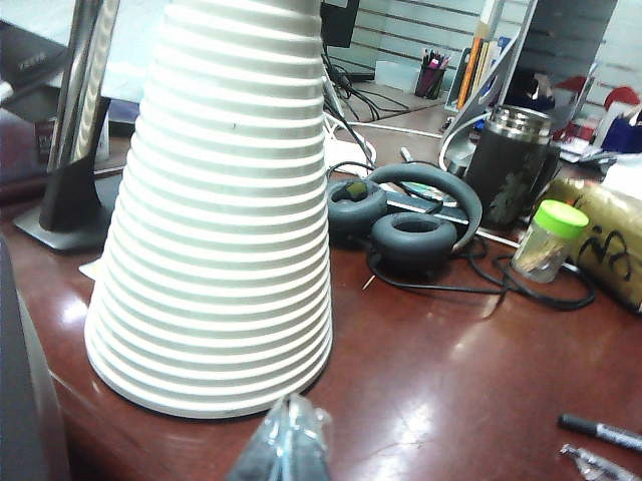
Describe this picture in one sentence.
A big white ribbed cone-shaped object stands on a cluttered desk, with dark headphones, a dark tumbler, a small clear jar with a green lid, pens and cables around it.

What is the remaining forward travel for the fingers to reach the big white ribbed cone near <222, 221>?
5.8 in.

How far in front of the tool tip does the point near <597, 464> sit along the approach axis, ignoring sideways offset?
4.8 in.

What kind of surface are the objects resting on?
They are on a shiny reddish-brown desktop.

